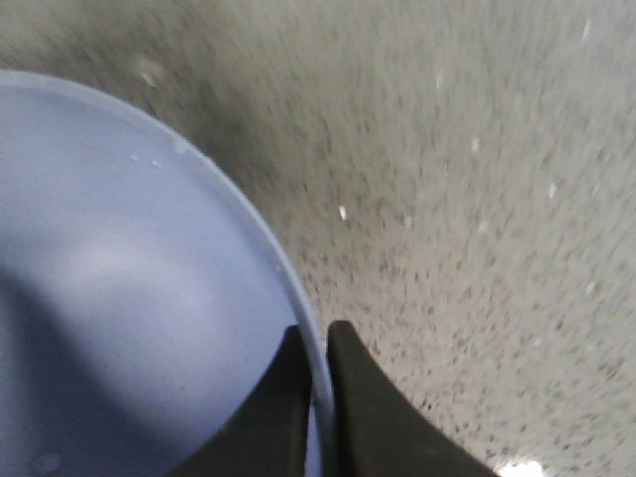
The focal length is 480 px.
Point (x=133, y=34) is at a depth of 249 mm.
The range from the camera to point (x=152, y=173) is 143 mm.
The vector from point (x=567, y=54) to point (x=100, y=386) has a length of 242 mm.
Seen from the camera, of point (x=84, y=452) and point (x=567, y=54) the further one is point (x=567, y=54).
